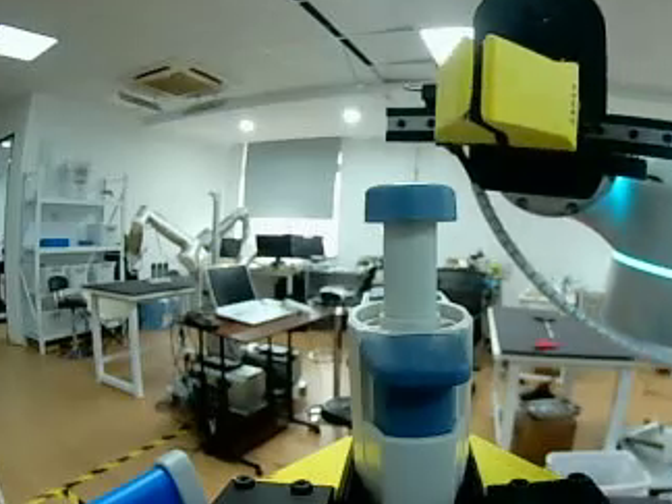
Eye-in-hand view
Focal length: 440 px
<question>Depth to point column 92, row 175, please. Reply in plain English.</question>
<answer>Its depth is about 4.40 m.</answer>
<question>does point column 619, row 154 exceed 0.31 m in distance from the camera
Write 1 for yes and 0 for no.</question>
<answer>0</answer>
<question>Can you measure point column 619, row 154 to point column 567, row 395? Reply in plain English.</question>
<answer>Best guess: 3.07 m.</answer>
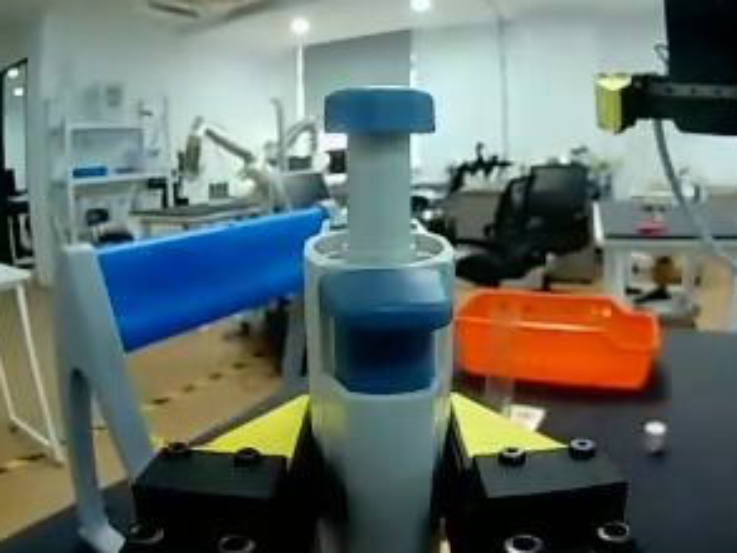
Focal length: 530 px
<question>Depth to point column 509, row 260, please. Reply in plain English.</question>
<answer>Its depth is about 2.59 m.</answer>
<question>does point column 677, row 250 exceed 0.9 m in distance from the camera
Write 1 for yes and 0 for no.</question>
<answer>1</answer>
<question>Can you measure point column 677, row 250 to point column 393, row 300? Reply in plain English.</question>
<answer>Best guess: 2.00 m.</answer>
